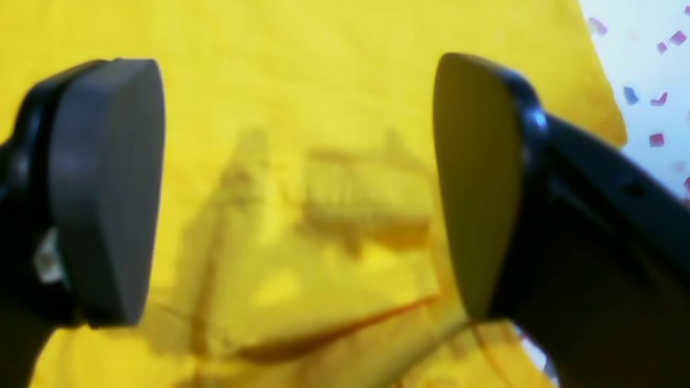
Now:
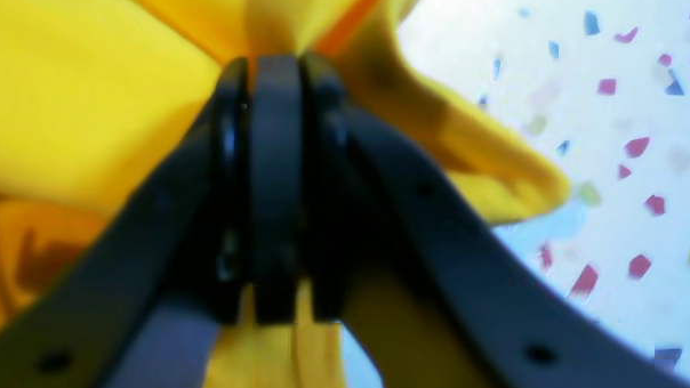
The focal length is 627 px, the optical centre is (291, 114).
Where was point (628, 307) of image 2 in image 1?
out of view
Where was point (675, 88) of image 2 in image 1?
out of view
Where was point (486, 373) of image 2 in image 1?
on the gripper
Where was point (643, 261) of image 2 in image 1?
out of view
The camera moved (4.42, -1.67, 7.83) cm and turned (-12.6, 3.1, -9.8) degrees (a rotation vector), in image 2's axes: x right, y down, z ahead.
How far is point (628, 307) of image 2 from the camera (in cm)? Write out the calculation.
In image 1: out of view, so can't triangulate
Estimated depth: about 23.8 cm
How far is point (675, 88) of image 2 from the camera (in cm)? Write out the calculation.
In image 1: out of view, so can't triangulate
Estimated depth: about 24.7 cm
